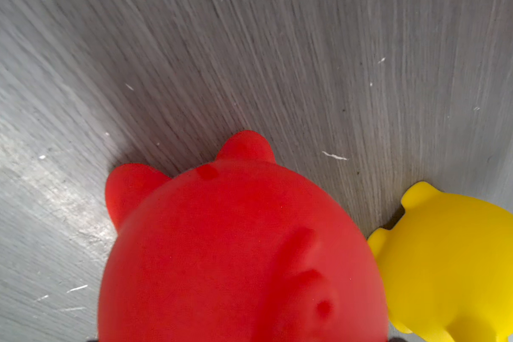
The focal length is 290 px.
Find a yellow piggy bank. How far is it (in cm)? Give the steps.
Location: (461, 256)
Endpoints: (420, 336), (492, 204)
Span in pixels = sqrt((492 - 420)**2 + (336 - 204)**2) = 150 px
Actual span ~ 10.3 cm
Distance from the camera = focal length * actual span / span in pixels = 290 * 10.3 / 150 = 19.9 cm
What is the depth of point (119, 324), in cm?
7.6
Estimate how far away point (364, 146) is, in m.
0.19
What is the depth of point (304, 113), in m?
0.15
